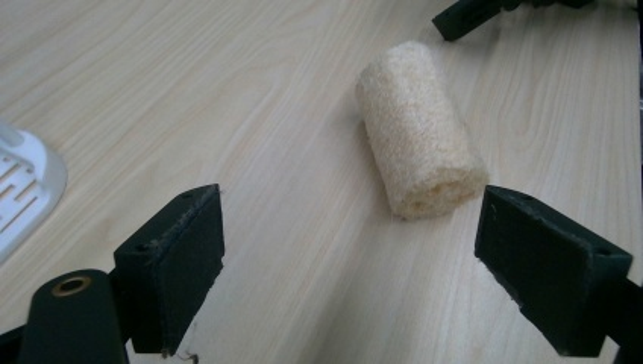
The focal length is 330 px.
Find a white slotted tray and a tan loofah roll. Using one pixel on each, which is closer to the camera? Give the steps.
White slotted tray: at (32, 166), depth ≈ 17.1 cm
Tan loofah roll: at (426, 156), depth ≈ 14.1 cm
Compare the depths: 14.1 < 17.1
Answer: tan loofah roll
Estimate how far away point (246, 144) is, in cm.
19.8
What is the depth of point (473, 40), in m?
0.255
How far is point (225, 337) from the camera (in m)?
0.145
